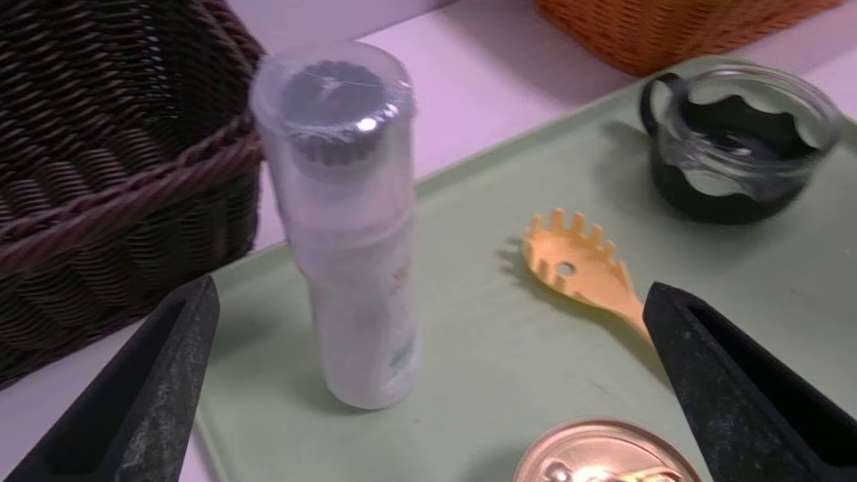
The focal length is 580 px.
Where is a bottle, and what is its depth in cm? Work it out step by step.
Location: (349, 232)
Edges: (288, 241), (415, 209)
Span in pixels = √((415 − 288)² + (241 − 209)²) = 131 px
True span ≈ 3.8 cm
Depth = focal length × true span ÷ span in pixels = 580 × 3.8 ÷ 131 = 16.8 cm
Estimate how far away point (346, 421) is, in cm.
25.2
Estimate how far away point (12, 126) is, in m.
0.32
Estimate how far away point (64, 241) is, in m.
0.20
